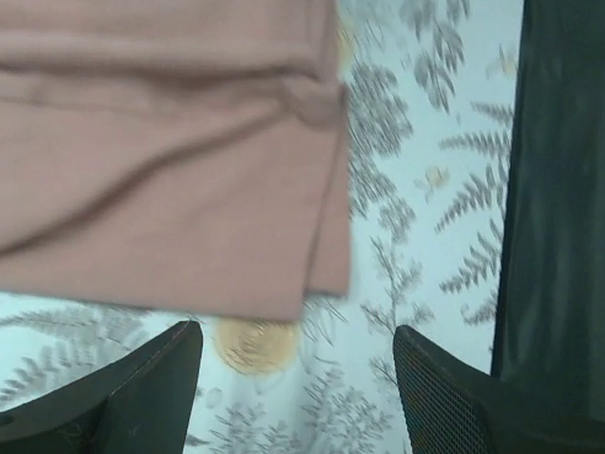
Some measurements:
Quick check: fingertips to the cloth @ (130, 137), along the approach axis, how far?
11.9 cm

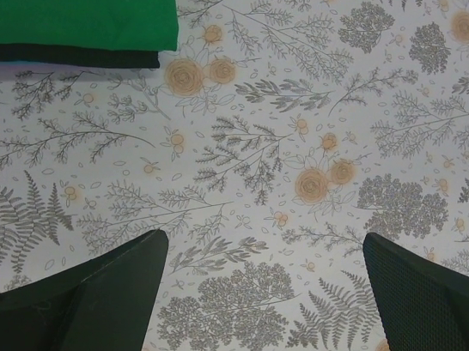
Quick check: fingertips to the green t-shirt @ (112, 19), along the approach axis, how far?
20.1 cm

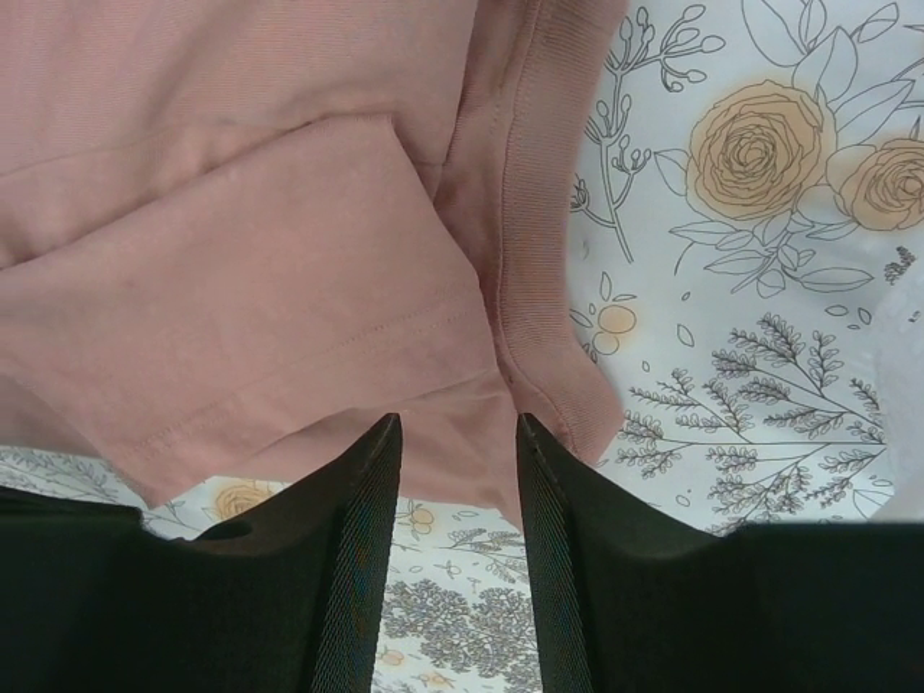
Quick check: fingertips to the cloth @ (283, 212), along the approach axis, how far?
6.7 cm

